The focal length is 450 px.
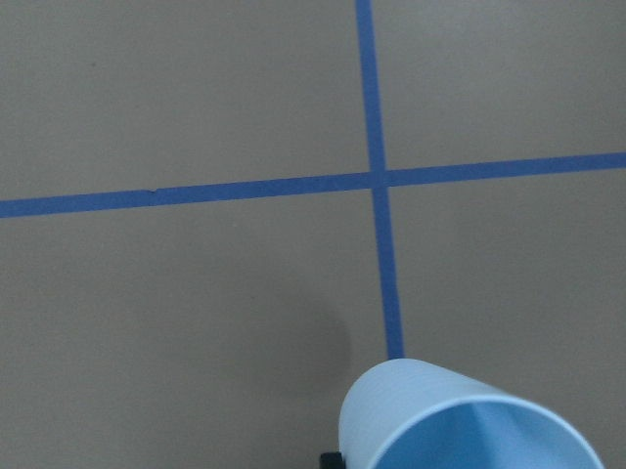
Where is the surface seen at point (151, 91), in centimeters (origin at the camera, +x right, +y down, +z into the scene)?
(-9.7, -8.7, 27.2)

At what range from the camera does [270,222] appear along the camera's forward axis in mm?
270

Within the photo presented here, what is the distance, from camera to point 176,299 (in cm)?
26.3

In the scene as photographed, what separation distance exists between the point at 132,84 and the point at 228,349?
0.550 ft

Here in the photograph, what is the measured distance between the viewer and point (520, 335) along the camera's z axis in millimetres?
272

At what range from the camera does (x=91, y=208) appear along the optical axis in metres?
0.264

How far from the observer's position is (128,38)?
0.274 metres

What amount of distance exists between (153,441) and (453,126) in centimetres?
25.6

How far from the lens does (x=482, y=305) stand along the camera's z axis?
273 millimetres

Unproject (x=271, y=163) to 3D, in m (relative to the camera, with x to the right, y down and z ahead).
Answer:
(-0.025, -0.044, 0.273)

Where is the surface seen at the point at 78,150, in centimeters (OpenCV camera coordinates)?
(-13.8, -5.0, 26.7)

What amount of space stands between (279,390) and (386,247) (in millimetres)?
104

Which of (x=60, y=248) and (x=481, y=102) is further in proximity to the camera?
(x=481, y=102)

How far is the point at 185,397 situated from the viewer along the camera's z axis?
0.258m

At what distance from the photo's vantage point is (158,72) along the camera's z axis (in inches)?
10.77

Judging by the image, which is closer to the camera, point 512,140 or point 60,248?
point 60,248

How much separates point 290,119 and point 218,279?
106 millimetres

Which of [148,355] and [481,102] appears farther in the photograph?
[481,102]

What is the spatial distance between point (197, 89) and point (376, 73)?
0.110m

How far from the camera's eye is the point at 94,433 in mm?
254

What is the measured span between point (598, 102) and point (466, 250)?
0.131 m
